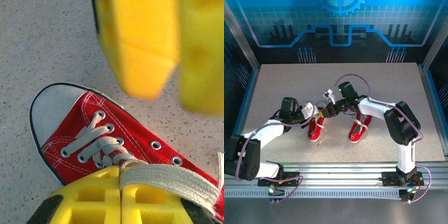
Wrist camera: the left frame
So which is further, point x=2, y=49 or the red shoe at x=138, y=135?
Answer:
Point x=2, y=49
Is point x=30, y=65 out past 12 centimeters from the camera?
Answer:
Yes
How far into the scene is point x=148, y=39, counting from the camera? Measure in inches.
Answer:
2.9 inches
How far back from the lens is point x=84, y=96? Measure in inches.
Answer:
6.6 inches
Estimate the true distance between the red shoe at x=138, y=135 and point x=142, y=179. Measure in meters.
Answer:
0.077 meters
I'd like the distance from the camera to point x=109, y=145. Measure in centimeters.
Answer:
13.6 centimeters
